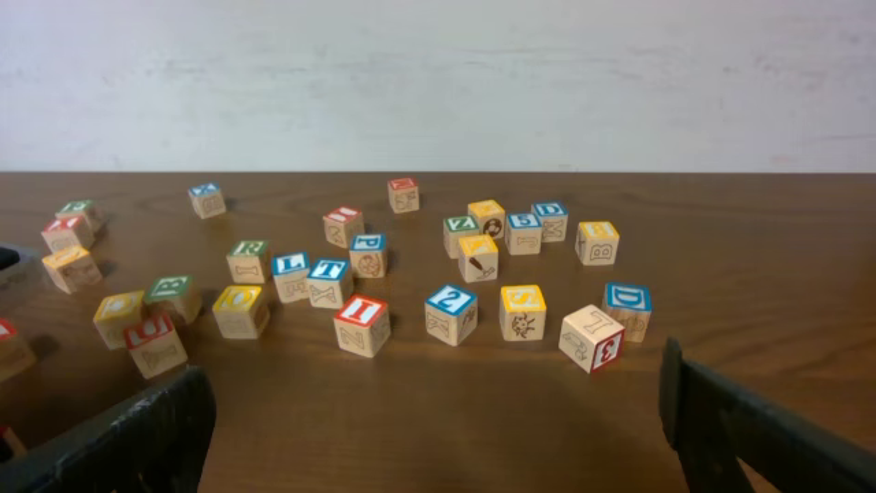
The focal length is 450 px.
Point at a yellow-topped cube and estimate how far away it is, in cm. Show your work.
Location: (522, 306)
Endpoints: (522, 285), (522, 340)
Size in pixels = 340 − 285 = 55 px
True size ≈ 4.0 cm
Depth = focal length × true size / size in pixels = 450 × 4.0 / 55 = 32.7 cm
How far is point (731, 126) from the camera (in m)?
0.553
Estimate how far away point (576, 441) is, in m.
0.257
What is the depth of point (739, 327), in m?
0.330
